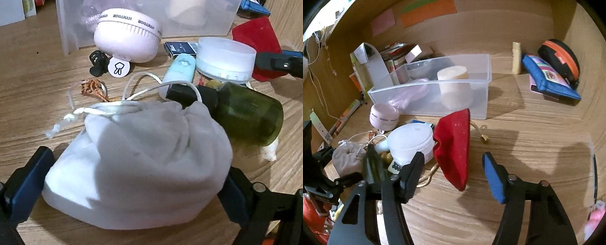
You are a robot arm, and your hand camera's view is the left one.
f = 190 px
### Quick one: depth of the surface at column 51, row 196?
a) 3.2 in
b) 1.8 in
a

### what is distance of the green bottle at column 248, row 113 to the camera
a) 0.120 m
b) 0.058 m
a

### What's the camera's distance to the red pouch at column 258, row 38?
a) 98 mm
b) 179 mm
b

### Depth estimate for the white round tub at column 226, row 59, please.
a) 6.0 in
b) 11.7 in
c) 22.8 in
a

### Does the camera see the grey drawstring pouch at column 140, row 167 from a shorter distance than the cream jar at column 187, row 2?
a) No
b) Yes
b

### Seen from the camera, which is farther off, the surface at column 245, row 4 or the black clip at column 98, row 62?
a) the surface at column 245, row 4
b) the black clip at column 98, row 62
a

